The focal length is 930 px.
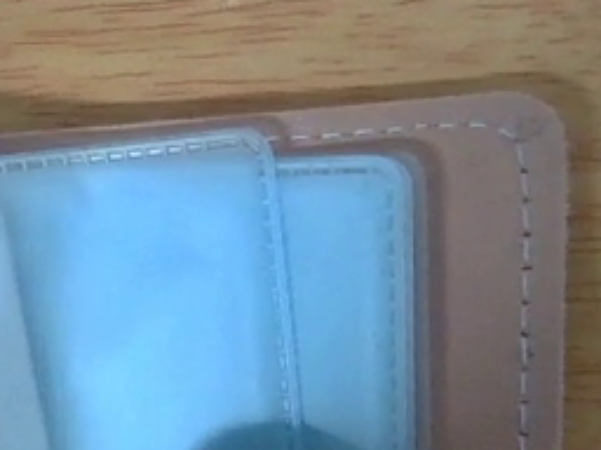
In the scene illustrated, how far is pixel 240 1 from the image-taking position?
0.097 m

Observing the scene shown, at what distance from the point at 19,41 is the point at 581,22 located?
59mm

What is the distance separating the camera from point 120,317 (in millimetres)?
93

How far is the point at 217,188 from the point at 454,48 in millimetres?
25

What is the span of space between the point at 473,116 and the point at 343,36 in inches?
0.59

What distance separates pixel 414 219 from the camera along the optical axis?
0.285 ft

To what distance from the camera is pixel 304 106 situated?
9.5 cm

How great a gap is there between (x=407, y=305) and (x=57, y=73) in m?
0.048

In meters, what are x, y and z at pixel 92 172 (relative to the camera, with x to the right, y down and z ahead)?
(-0.021, -0.005, 0.093)

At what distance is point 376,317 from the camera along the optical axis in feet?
0.286

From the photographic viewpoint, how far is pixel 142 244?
0.300ft

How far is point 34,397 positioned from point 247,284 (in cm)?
2.7

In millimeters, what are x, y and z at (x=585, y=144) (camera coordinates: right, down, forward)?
(25, -7, 86)

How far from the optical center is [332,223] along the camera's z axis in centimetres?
8.8

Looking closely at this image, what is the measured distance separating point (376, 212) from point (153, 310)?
2.4cm

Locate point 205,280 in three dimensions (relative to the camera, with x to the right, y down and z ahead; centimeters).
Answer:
(-0.9, 0.5, 9.0)

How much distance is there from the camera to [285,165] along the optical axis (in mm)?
89

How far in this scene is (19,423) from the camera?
9.6 cm
